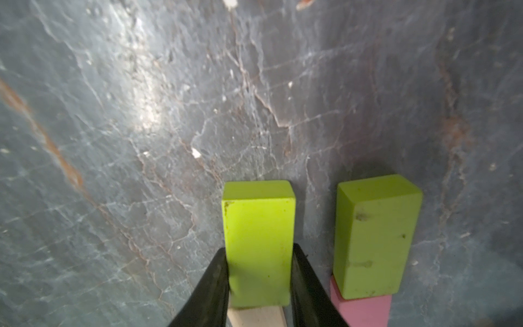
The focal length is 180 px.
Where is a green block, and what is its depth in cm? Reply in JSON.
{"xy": [259, 218], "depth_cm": 7.5}
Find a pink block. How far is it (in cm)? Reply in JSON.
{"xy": [362, 309], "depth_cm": 10.2}
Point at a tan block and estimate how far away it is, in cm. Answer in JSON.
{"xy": [256, 315], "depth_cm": 10.0}
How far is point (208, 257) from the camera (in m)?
0.104
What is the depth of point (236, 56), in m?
0.066
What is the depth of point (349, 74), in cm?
7.0
